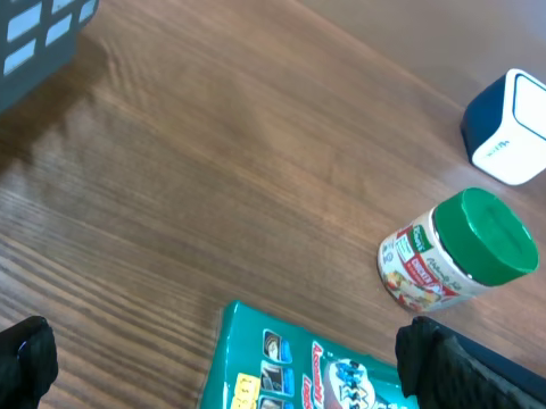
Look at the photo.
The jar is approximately 65 mm in width.
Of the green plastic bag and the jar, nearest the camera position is the green plastic bag.
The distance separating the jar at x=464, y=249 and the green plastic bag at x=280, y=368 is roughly 143 mm.
